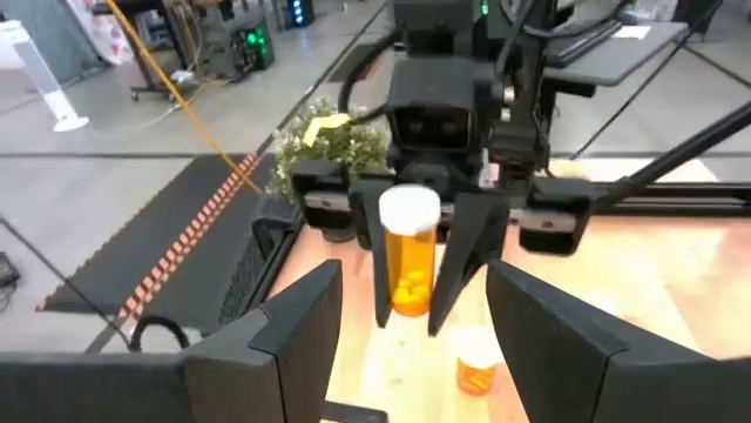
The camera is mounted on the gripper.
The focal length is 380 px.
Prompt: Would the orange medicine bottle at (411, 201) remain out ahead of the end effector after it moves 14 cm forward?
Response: no

